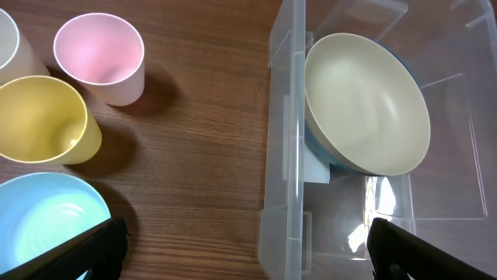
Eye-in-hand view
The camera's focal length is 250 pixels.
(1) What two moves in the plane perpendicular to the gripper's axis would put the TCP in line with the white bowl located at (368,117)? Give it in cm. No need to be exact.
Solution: right 18 cm and down 6 cm
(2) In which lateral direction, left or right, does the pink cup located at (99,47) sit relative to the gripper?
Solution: left
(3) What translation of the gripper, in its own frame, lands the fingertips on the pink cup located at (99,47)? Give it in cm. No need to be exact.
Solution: left 16 cm, up 4 cm and forward 22 cm
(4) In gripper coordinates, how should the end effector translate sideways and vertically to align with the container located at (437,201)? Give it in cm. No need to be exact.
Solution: right 27 cm and down 16 cm
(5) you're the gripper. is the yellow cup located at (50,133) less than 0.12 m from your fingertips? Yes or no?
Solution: no
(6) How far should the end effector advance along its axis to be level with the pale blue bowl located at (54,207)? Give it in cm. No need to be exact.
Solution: approximately 14 cm
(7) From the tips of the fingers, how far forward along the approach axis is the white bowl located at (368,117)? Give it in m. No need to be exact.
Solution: approximately 0.28 m
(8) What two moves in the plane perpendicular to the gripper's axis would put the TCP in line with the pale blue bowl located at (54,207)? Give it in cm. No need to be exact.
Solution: left 21 cm and down 11 cm
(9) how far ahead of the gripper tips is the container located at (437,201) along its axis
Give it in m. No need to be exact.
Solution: approximately 0.21 m
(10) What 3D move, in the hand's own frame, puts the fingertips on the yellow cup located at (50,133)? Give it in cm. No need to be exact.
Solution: left 22 cm, down 4 cm and forward 18 cm
